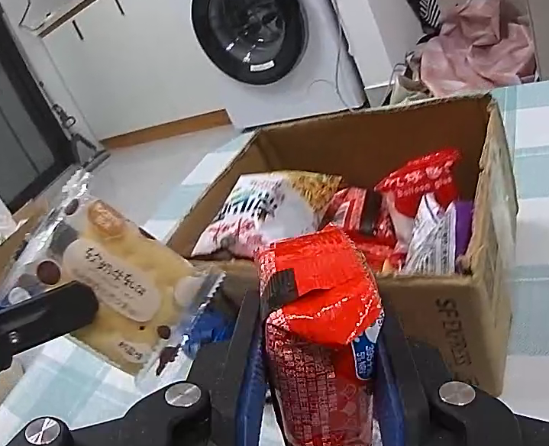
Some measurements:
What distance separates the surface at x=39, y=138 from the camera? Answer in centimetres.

Looking through the camera, the surface at x=39, y=138 is about 279.6 centimetres away.

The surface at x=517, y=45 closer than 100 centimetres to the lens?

no

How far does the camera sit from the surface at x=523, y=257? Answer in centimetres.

In this image, the depth of the surface at x=523, y=257 is roughly 31.3 centimetres.

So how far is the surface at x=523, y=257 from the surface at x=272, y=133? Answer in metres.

The distance of the surface at x=523, y=257 from the surface at x=272, y=133 is about 0.229 metres.

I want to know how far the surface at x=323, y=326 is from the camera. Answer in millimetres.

The estimated depth of the surface at x=323, y=326 from the camera is 100 millimetres.

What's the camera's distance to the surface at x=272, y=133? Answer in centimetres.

The camera sees the surface at x=272, y=133 at a depth of 39.8 centimetres.

